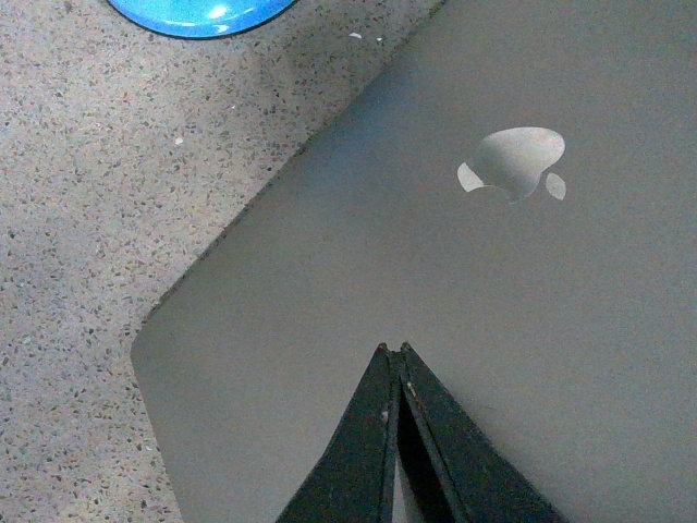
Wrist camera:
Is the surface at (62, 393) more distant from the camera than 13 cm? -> yes
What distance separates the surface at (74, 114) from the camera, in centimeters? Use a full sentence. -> From the lens, the surface at (74, 114) is about 22.6 cm away.
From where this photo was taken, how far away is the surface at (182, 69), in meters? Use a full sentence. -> The range from the camera to the surface at (182, 69) is 0.228 m.
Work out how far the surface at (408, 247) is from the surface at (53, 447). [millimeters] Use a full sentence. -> In the real scene, the surface at (408, 247) and the surface at (53, 447) are separated by 188 mm, point to point.
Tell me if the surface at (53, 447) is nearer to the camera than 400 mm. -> yes
